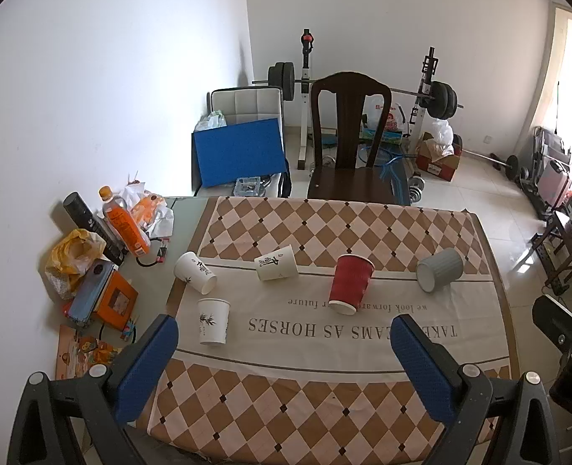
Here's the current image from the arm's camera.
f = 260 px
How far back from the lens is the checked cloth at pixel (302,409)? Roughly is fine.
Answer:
404 millimeters.
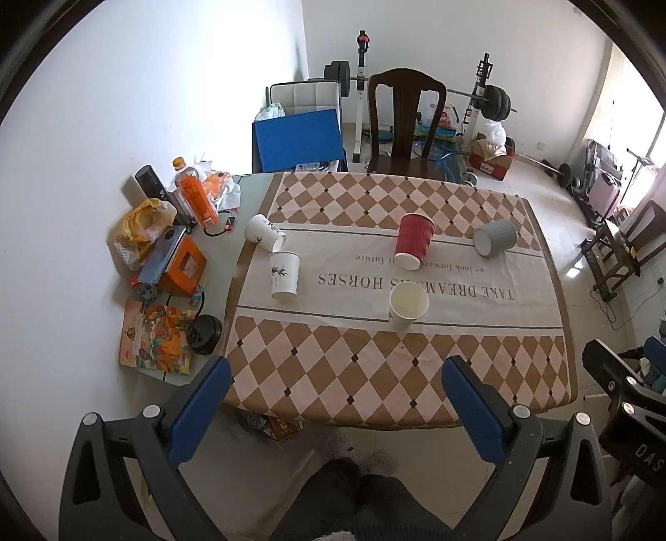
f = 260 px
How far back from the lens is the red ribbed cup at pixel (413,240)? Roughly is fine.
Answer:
535 millimeters.
